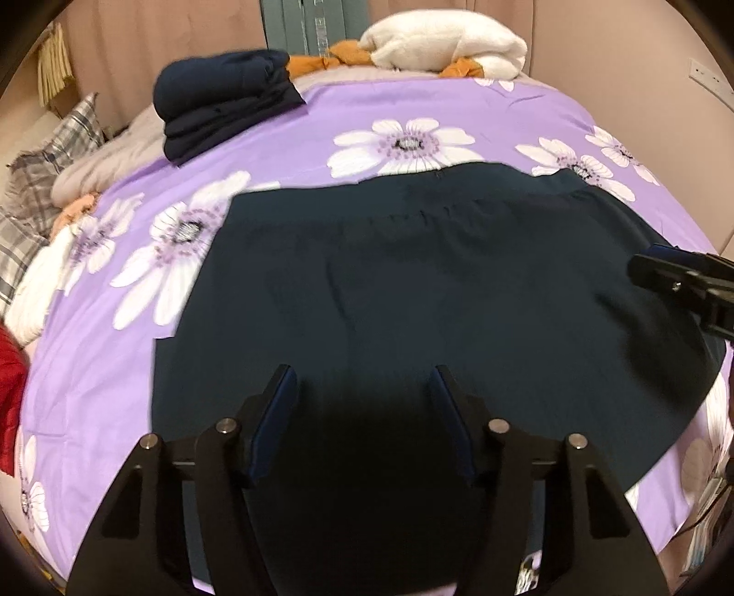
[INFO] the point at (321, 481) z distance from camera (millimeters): 118
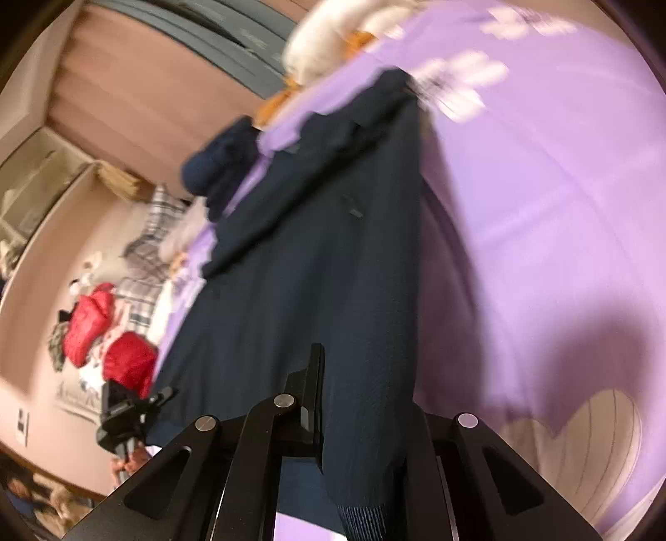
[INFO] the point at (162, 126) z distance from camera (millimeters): 1097
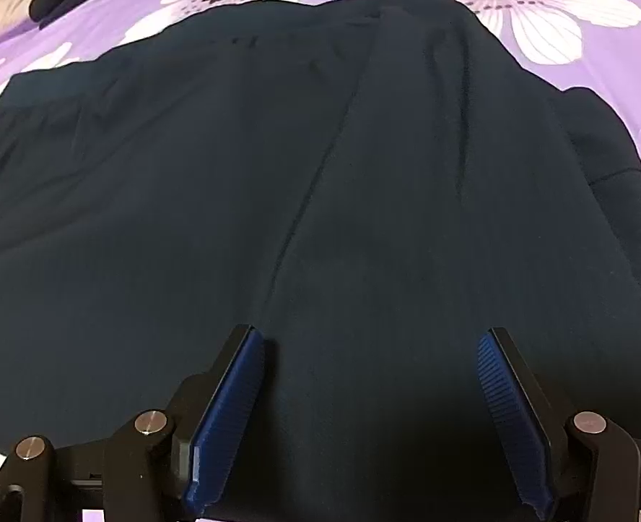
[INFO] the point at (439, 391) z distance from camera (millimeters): 112
